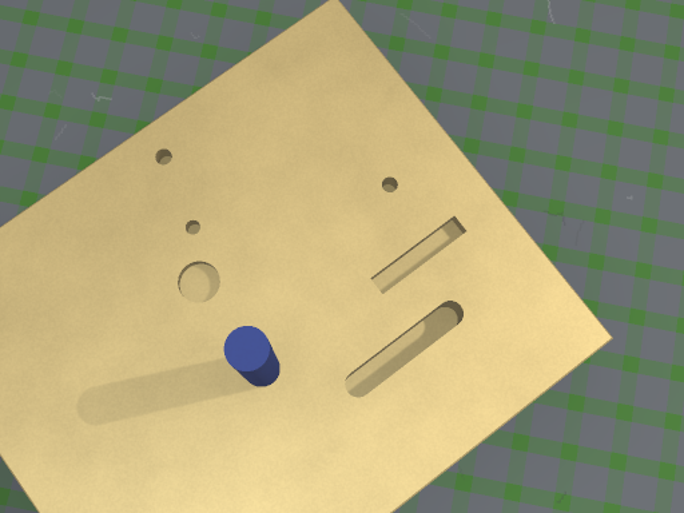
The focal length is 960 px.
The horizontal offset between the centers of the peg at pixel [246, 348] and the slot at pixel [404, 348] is 43 mm.
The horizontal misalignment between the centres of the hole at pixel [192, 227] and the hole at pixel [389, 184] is 62 mm.
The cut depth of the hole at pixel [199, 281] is 4 mm.
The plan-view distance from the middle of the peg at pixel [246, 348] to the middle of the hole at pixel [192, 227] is 48 mm.
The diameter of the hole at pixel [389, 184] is 5 mm.
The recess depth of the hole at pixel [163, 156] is 8 mm.
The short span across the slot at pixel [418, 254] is 6 mm.
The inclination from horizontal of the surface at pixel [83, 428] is 0°.
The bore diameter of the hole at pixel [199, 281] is 13 mm.
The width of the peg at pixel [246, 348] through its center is 11 mm.
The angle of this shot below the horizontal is 78°.
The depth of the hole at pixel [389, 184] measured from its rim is 8 mm.
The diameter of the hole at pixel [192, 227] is 5 mm.
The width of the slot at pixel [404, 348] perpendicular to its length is 8 mm.
